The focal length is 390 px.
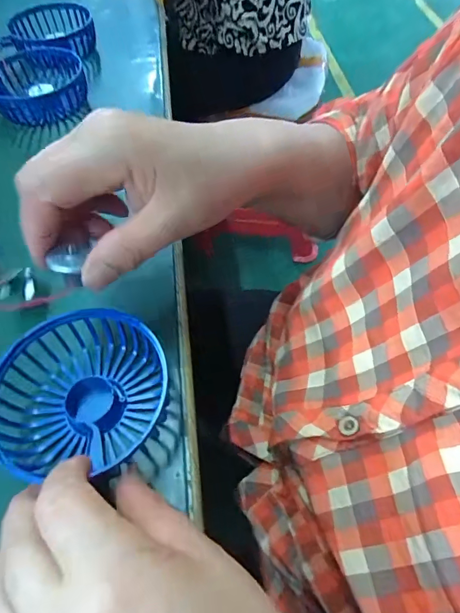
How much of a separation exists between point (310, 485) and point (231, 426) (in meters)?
0.10

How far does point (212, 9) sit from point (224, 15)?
28 millimetres

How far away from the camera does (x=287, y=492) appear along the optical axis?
0.30m

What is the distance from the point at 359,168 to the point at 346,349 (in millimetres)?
151

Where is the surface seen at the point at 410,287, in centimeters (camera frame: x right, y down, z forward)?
(10.2, -1.0, 22.2)

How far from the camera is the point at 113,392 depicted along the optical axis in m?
0.22

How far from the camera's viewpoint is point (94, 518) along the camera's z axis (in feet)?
0.44

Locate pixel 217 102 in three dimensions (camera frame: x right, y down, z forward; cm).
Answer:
(-2.5, -40.9, 79.3)

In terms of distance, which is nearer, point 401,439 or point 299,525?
point 401,439

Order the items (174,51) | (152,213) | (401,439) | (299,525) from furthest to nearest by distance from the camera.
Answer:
(174,51), (299,525), (401,439), (152,213)

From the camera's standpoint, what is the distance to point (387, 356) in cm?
23.6

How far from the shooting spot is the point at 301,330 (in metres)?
0.29

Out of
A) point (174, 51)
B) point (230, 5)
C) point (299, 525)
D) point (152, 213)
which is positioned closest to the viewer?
point (152, 213)

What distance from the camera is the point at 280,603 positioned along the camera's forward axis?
335 millimetres

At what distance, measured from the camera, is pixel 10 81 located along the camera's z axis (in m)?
0.39

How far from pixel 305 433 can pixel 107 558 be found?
0.15 meters

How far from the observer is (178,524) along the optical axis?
0.16 metres

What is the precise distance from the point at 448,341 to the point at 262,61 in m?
0.72

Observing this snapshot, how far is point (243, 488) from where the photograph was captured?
32.0 cm

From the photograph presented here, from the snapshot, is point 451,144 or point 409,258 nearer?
point 451,144

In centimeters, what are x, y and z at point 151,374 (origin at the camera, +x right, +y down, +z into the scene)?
(-4.6, 4.0, 22.6)

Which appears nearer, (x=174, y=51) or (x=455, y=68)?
(x=455, y=68)
